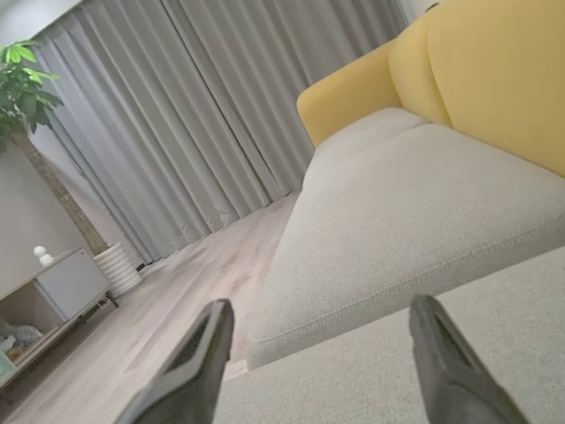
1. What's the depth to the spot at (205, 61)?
Somewhere near 148.3 in.
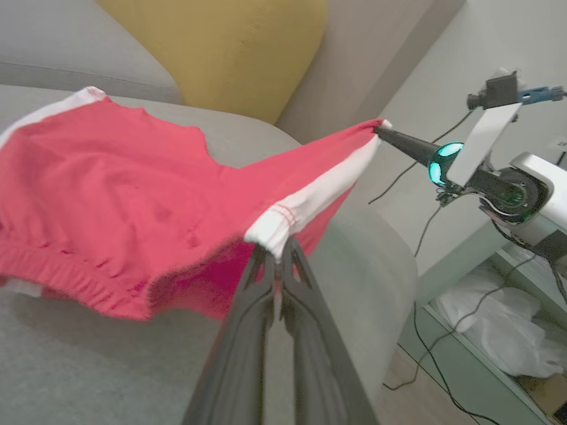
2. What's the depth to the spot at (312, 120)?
Somewhere near 35.3 in.
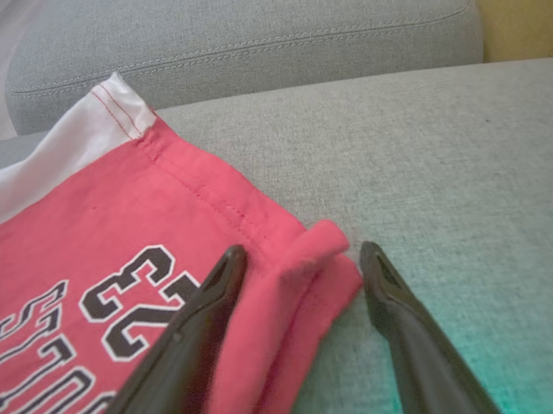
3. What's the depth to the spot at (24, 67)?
Somewhere near 12.8 in.
